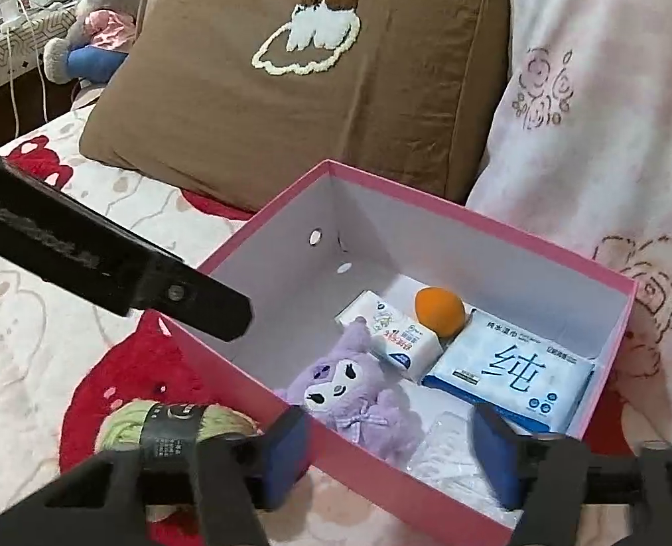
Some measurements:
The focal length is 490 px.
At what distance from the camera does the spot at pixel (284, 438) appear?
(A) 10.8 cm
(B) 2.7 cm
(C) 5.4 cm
A

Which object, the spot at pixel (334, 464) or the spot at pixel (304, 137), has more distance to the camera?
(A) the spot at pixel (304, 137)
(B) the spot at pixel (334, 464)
A

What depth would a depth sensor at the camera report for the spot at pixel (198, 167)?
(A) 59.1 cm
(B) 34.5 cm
A

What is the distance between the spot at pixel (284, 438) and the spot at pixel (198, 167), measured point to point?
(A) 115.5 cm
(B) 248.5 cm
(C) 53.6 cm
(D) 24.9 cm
C

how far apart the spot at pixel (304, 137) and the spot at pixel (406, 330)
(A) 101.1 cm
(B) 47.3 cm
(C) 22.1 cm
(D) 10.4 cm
C

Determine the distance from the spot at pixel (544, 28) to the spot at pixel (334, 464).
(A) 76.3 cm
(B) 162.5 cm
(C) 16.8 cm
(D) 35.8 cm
D

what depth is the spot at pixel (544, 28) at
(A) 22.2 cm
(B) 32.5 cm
B

